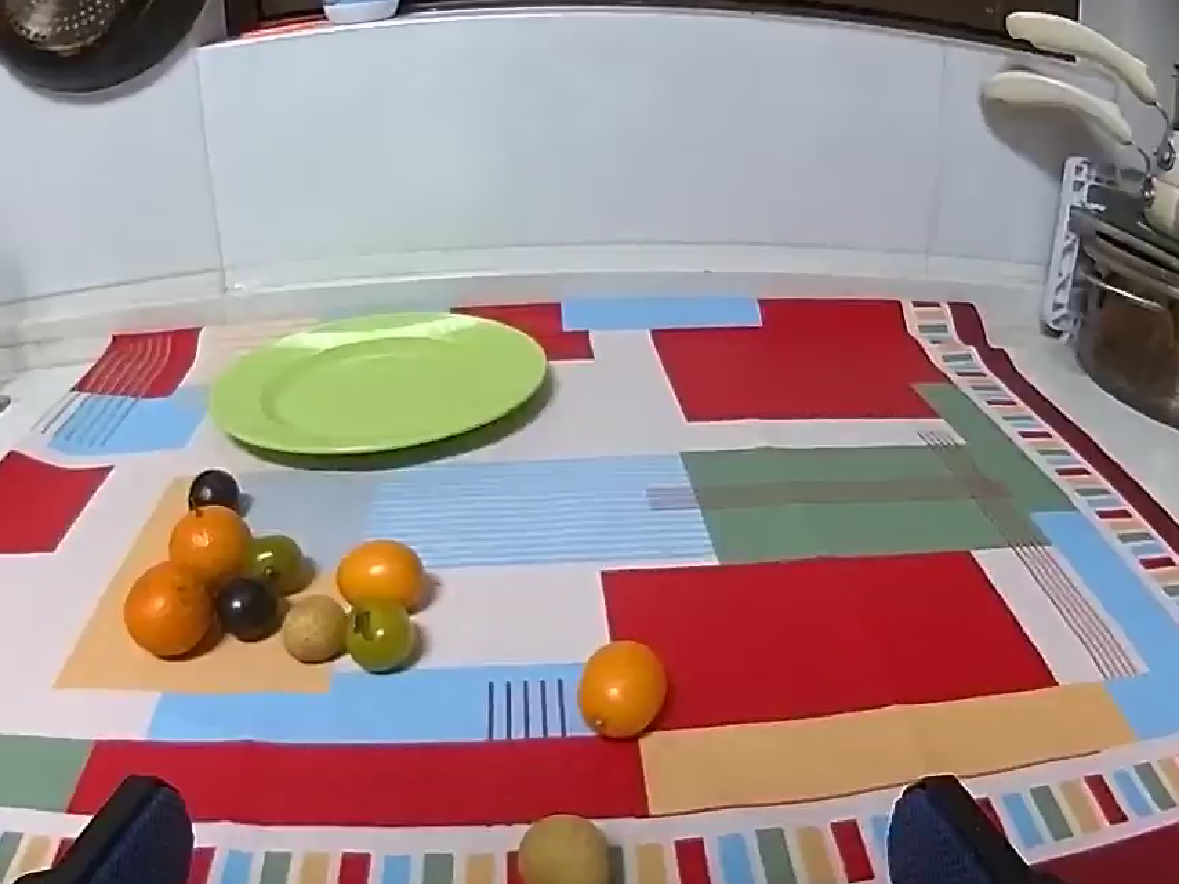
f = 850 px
How much jaw opening does the orange at (x=623, y=684) require? Give it in inches. Digits only.
1.2

how far away is the orange at (x=623, y=684) from the camera in this shot
Give it in inches. Digits only.
11.3

Compute the norm of the vector from the orange at (x=623, y=684) to the lime green plate at (x=370, y=384). Give it in inches. Digits only.
13.2

If I'm looking through this camera, how far away is the lime green plate at (x=370, y=384)? Give it in inches. Digits only.
21.8

